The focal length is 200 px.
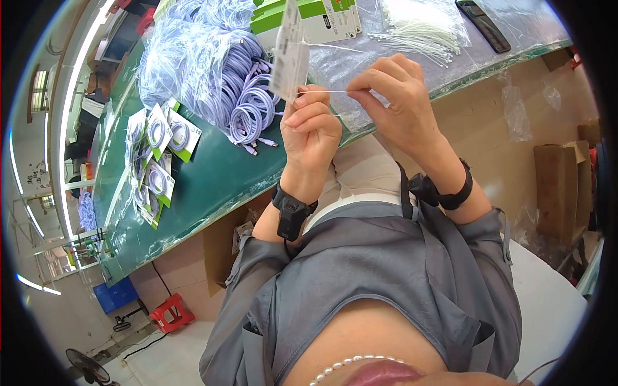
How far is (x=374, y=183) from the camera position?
17.86 inches

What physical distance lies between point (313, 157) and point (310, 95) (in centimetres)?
7.8

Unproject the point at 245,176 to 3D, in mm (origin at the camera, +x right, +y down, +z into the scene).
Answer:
(-139, -28, 427)

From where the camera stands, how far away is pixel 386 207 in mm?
383

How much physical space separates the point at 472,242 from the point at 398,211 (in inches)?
7.14

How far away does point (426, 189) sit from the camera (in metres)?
0.263

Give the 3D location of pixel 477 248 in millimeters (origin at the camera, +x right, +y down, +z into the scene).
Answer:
(242, 85, 194)

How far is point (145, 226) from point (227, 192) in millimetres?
536

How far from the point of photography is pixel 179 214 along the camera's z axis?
525 mm

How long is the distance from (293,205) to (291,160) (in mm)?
62

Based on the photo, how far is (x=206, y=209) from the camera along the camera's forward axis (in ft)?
1.586

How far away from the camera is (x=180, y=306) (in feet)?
5.689

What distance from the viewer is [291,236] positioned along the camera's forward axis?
283mm

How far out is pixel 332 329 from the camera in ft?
0.544

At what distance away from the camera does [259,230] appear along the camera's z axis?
35.0cm

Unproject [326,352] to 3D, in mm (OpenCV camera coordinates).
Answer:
(18, 158, 142)
